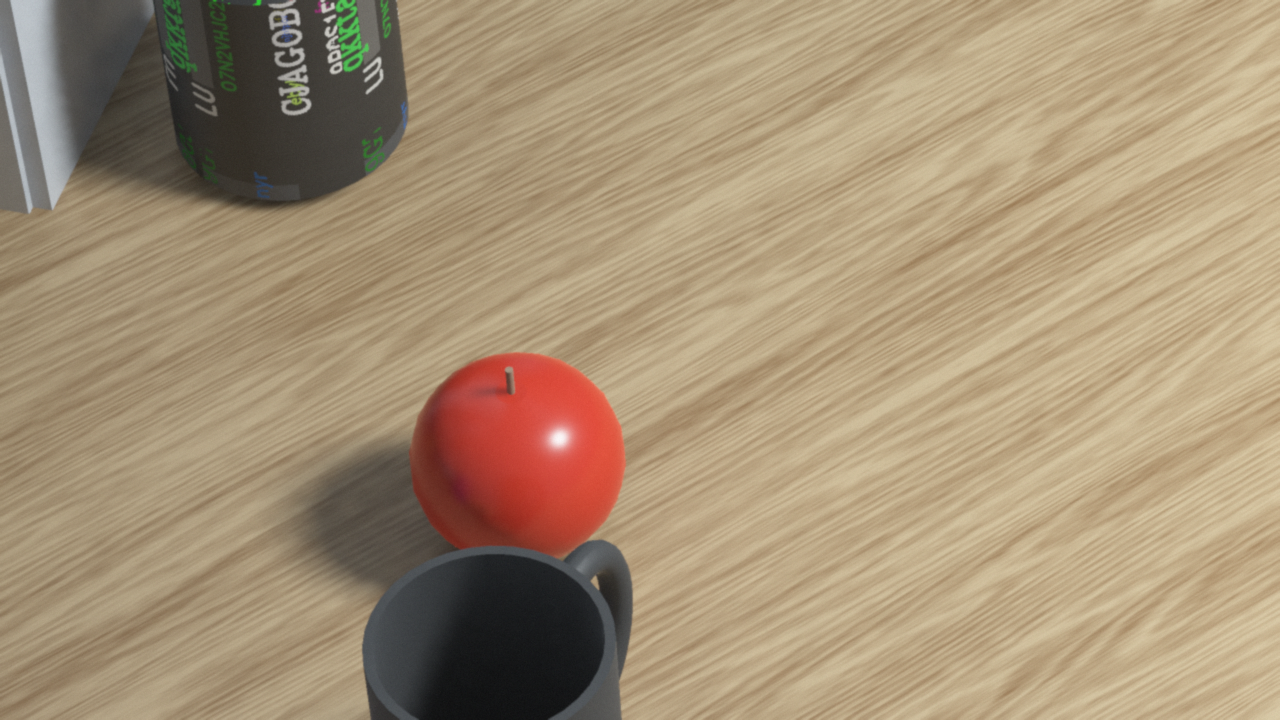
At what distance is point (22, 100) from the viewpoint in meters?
1.465

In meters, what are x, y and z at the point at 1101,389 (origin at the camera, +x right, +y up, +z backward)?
(0.150, -0.010, -1.426)

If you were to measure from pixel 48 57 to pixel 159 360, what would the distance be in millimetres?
111

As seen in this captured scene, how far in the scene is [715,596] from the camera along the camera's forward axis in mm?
1374

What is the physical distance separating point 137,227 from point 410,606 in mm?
293

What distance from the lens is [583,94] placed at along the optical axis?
1.530m

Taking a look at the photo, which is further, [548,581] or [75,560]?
[75,560]

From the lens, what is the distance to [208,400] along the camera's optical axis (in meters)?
1.439

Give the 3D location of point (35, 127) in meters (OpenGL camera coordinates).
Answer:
(-0.203, 0.078, -1.473)

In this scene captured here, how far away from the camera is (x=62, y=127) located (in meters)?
1.498

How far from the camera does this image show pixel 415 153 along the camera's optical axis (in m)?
1.514

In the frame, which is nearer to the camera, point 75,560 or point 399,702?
point 399,702

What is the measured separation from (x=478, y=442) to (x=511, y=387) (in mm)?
20

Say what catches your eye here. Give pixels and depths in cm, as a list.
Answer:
- mug (502, 637): 127.4 cm

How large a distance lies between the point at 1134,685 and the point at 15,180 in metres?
0.424

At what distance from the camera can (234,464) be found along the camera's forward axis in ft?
4.658

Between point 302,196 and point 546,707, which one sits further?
point 302,196

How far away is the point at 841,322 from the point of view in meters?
1.451
